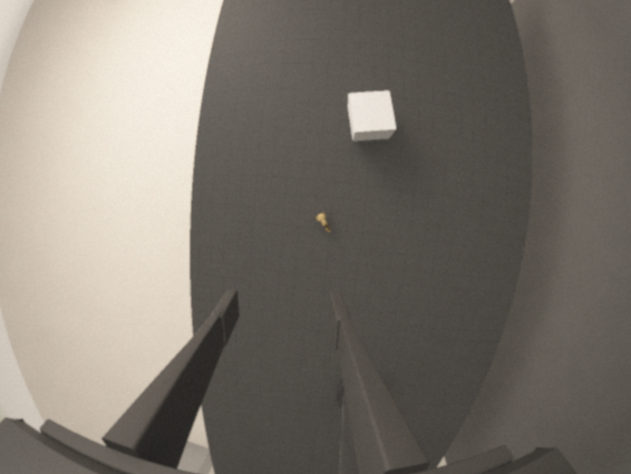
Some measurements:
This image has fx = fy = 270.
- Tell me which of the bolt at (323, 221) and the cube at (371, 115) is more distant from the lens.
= bolt
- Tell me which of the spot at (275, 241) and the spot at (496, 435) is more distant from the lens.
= spot at (496, 435)
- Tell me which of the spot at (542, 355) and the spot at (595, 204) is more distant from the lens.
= spot at (542, 355)
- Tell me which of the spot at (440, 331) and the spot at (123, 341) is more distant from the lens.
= spot at (123, 341)
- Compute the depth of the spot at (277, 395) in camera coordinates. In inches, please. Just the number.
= 17.4
